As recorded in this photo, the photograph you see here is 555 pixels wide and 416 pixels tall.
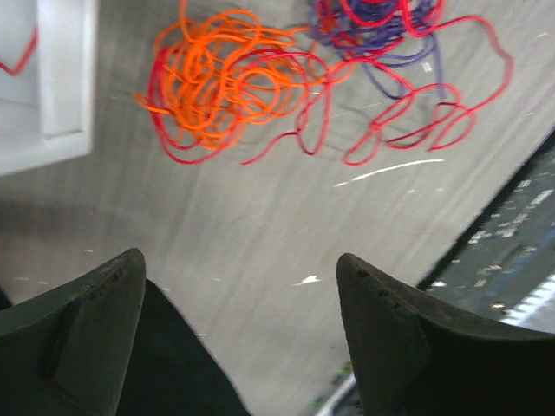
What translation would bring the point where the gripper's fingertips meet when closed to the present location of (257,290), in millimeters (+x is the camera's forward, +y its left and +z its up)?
(190, 4, -56)

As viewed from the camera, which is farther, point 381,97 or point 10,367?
point 381,97

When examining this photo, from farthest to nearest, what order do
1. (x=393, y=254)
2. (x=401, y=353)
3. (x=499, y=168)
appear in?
(x=393, y=254)
(x=499, y=168)
(x=401, y=353)

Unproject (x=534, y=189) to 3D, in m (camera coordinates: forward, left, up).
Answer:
(0.317, -0.205, 0.015)

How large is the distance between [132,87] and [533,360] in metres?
0.233

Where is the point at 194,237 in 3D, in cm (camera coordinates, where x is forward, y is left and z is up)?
(29.5, 6.7, -2.3)

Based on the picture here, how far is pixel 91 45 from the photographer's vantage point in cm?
18.1

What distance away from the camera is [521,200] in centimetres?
32.2

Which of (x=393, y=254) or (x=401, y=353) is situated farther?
(x=393, y=254)

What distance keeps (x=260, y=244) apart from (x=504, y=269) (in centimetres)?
23.2

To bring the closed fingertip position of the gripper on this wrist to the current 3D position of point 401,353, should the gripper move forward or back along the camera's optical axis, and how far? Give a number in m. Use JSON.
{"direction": "back", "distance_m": 0.060}

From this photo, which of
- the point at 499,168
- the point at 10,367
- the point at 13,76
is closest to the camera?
the point at 10,367

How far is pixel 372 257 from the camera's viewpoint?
0.335m

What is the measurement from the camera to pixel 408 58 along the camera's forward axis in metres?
0.242

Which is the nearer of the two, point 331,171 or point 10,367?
point 10,367

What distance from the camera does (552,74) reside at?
0.264 meters

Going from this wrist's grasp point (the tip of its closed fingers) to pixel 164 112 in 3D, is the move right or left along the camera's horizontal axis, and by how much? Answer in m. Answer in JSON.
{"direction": "left", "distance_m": 0.050}

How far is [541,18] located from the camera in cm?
24.1

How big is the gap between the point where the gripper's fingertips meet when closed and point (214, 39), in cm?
11.9

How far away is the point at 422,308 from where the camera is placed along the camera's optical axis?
0.088 meters

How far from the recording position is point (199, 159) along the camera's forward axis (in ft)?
0.848

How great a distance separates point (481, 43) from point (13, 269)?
377 mm

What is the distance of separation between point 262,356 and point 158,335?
0.211 meters

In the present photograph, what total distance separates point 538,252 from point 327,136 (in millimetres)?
239

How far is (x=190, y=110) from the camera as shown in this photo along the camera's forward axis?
0.212 metres

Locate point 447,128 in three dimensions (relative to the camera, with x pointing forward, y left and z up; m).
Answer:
(0.275, -0.119, 0.056)

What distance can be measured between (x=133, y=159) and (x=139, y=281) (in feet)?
0.456
